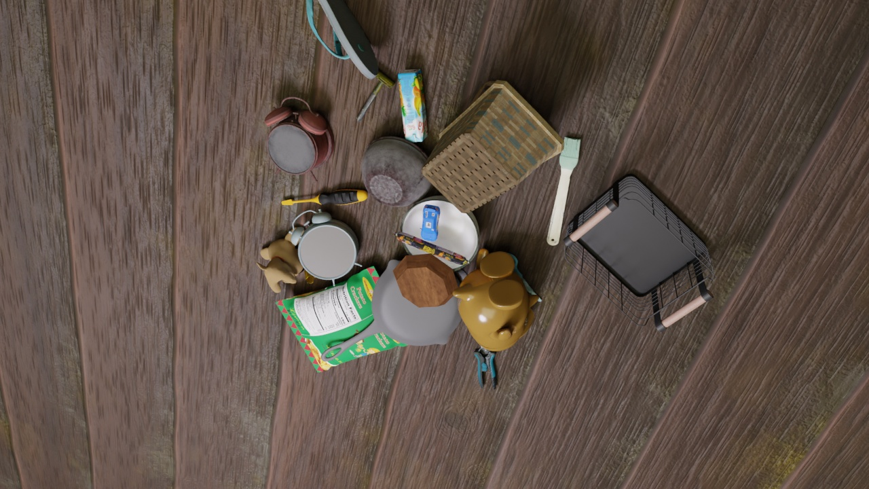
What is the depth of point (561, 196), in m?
1.135
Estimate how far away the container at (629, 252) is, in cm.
109.2
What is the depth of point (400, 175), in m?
1.125
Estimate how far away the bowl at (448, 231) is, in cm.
120.0
